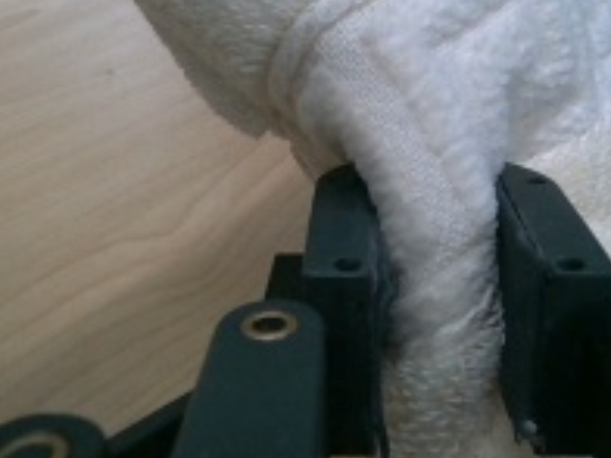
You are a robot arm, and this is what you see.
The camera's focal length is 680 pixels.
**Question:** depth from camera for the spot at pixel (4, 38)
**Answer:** 13.3 in

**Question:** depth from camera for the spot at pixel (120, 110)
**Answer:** 12.4 in

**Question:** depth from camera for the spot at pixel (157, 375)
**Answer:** 9.4 in

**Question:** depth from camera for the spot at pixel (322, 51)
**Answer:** 3.5 in

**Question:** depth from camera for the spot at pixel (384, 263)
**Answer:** 3.6 in

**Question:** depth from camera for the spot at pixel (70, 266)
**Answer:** 10.3 in

